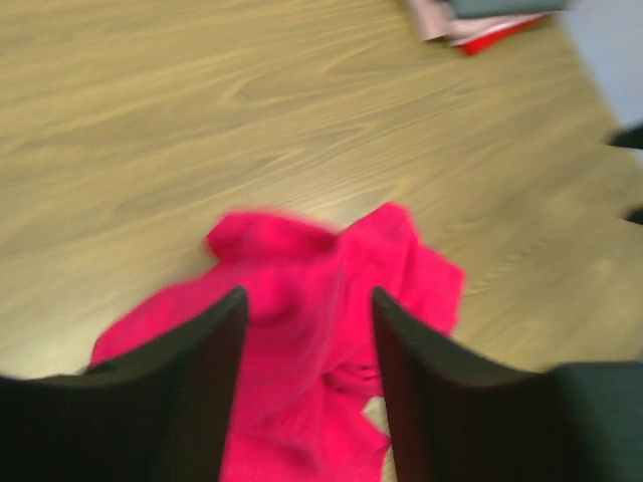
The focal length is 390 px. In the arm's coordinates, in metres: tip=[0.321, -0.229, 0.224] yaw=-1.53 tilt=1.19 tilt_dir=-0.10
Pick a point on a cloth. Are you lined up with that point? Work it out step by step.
Cloth: pixel (308, 377)
Going straight down, the gripper lands at: (235, 333)
Error right in the picture ~ 0.045 m
Error up in the picture ~ -0.034 m
Picture right, in the arm's axes = (cos(yaw), sin(yaw)) = (cos(-1.53), sin(-1.53)) = (0.041, -0.999)
Picture up, in the arm's axes = (-sin(yaw), cos(yaw)) = (0.999, 0.041)
Move = error right * picture right + error up * picture up = 0.045 * (0.041, -0.999) + (-0.034) * (0.999, 0.041) = (-0.032, -0.046) m
New position = tip + move = (0.321, -0.229) + (-0.032, -0.046) = (0.289, -0.275) m
Length of the move = sqrt((-0.032)**2 + (-0.046)**2) = 0.056 m
Lined up (within 0.02 m)? 0.056 >= 0.02, so no
